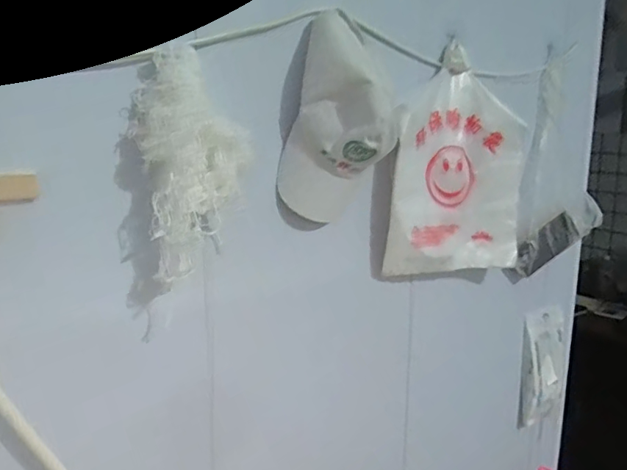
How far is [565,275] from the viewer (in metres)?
1.242

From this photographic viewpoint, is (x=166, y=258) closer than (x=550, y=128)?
Yes

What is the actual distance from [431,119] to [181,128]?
0.490 metres

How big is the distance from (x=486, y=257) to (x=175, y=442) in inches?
26.61

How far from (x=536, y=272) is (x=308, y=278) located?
0.522 meters

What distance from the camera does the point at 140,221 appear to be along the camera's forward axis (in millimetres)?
714

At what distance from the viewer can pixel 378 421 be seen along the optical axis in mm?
1077

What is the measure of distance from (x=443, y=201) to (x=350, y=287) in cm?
23.8

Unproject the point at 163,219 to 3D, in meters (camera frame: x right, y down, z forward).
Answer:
(-0.190, -0.020, 0.674)

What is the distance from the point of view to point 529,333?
122.5 centimetres

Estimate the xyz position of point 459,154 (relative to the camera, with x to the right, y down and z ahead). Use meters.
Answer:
(0.274, -0.152, 1.003)

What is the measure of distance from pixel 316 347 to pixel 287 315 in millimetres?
86

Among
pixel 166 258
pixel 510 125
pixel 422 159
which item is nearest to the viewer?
pixel 166 258

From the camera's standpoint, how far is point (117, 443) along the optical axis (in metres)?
0.839

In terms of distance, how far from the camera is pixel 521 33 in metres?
1.343

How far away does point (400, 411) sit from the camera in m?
1.078

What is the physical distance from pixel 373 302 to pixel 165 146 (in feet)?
1.709

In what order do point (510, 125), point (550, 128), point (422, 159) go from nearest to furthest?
point (422, 159), point (510, 125), point (550, 128)

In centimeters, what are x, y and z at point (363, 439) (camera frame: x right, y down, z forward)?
(10.2, 41.7, 108.4)

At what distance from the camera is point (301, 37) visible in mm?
820

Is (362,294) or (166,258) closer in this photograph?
(166,258)

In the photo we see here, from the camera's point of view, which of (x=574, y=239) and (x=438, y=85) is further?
(x=574, y=239)

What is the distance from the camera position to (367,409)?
107.4cm
